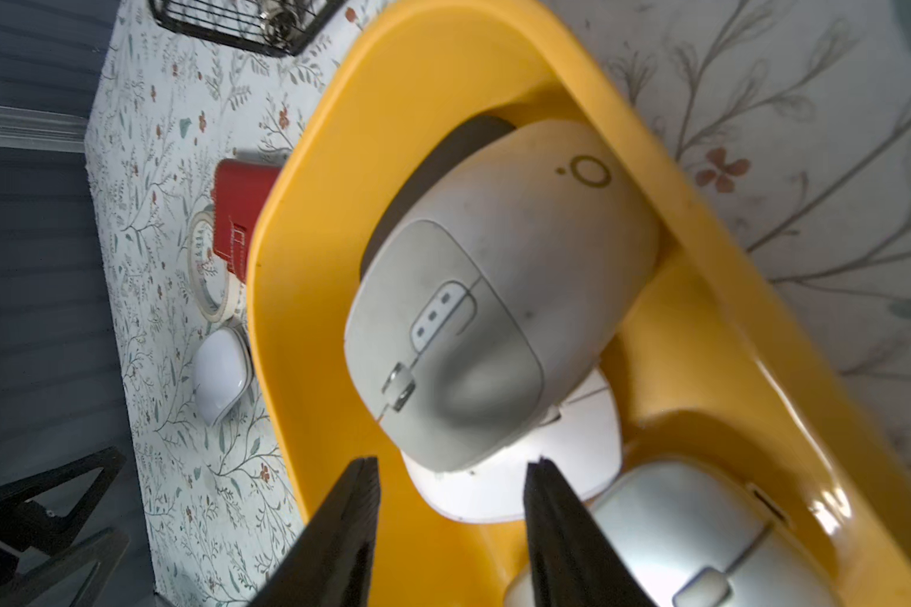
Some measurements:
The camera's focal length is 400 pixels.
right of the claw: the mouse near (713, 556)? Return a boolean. True
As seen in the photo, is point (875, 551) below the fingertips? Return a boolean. True
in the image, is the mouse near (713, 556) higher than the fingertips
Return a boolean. False
